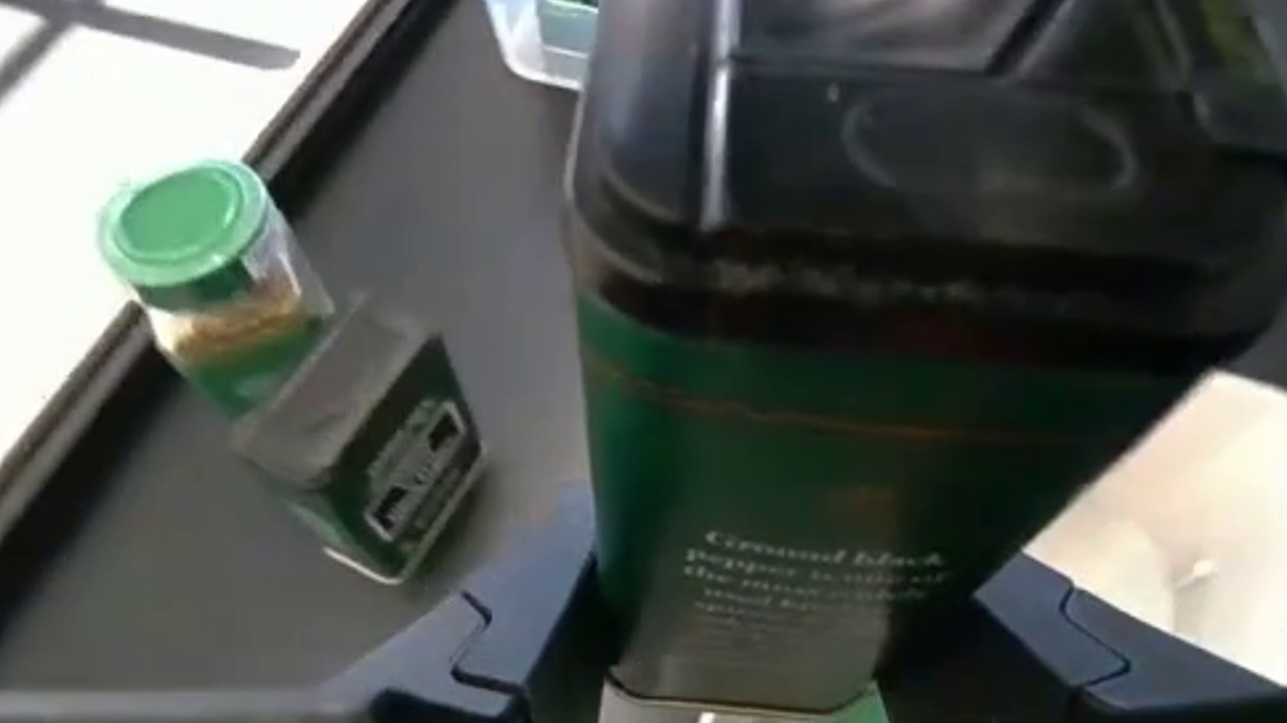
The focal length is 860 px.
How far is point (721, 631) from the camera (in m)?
0.080
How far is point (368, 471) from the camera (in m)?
0.236
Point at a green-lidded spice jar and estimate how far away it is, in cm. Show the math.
Position in the image: (195, 235)
Edge pixels: (150, 322), (290, 235)
Size in the image = sqrt((290 - 150)^2 + (322 - 235)^2) = 165 px
Actual size: about 4.3 cm
Distance = focal length * actual size / size in the image = 860 * 4.3 / 165 = 22.4 cm
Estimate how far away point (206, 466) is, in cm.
31.3
